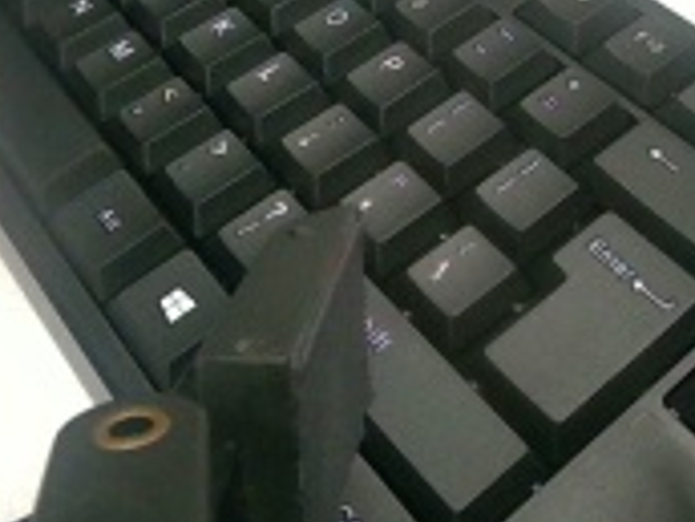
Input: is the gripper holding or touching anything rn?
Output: It isn't visibly holding anything; its dark finger is over the keyboard, but I can't tell if it's touching the keys.
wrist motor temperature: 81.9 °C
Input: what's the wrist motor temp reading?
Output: The wrist motor temperature reads 81.9 °C.
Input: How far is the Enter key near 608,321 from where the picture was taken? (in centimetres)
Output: Approximately 13.1 centimeters.
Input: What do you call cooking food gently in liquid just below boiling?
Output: Simmering
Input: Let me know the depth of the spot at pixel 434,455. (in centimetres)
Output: Depth: 12.6 centimeters.
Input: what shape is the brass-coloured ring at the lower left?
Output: Round, with a hole in the middle
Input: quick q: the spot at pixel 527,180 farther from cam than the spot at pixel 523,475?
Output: Yes.
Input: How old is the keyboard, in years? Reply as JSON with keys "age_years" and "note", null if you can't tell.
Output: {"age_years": null, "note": "can't tell the keyboard's age from the photo"}
